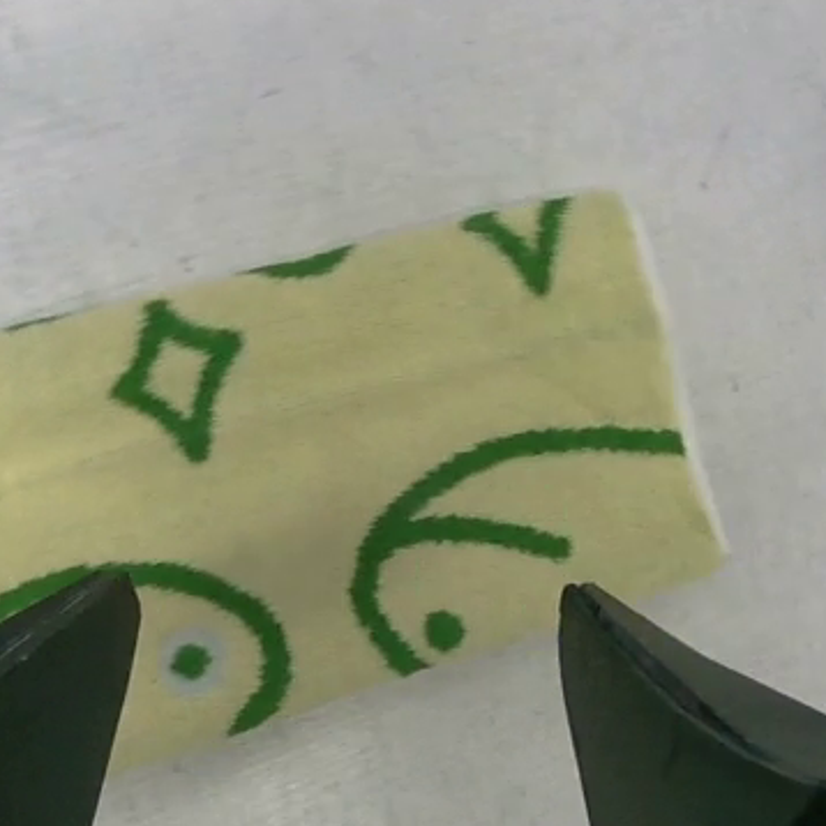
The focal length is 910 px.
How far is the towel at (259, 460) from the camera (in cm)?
27.1
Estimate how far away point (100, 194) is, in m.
0.270
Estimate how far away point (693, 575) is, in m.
0.305
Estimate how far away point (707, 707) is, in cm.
9.1
